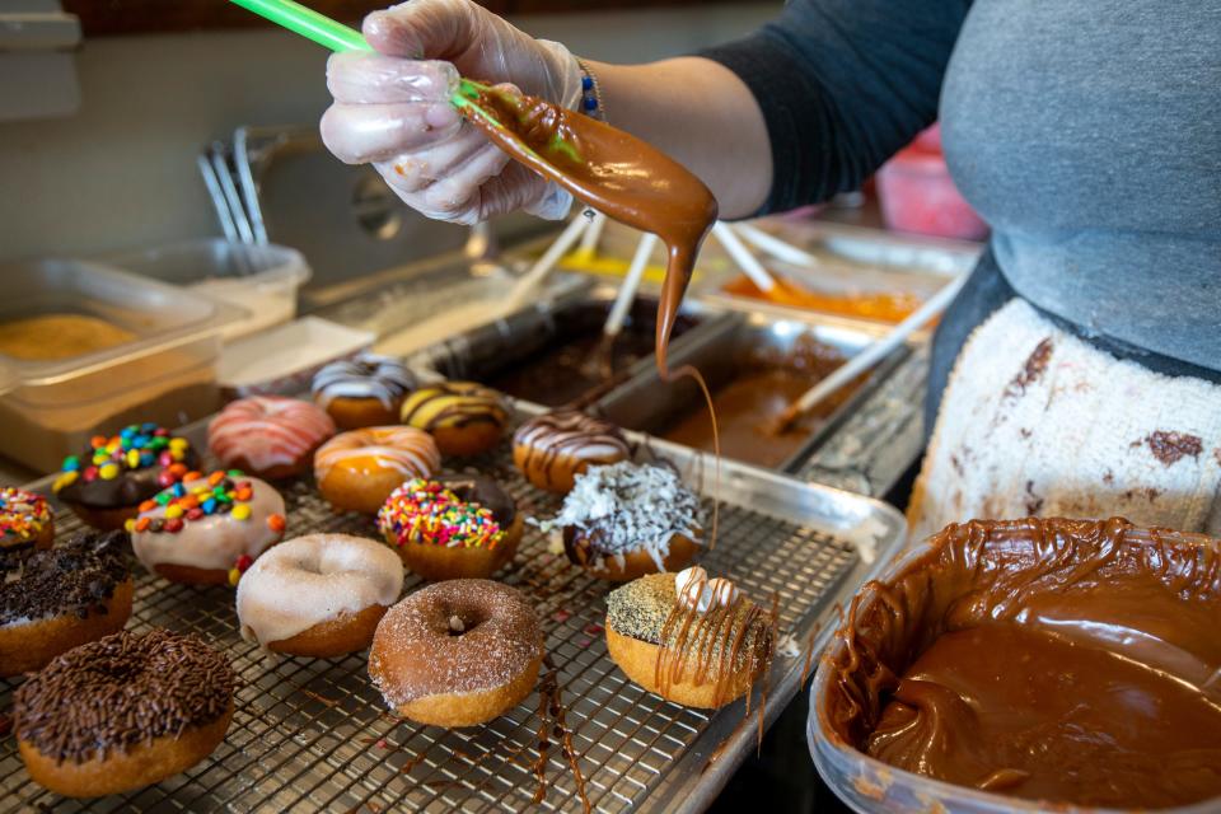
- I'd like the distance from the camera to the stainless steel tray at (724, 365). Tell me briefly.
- Somewhere near 1096 mm.
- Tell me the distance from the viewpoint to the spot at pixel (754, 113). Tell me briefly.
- Looks like 782 mm.
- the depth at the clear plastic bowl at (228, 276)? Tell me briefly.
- About 1001 mm from the camera.
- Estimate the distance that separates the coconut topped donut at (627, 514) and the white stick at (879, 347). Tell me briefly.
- Estimated: 346 mm.
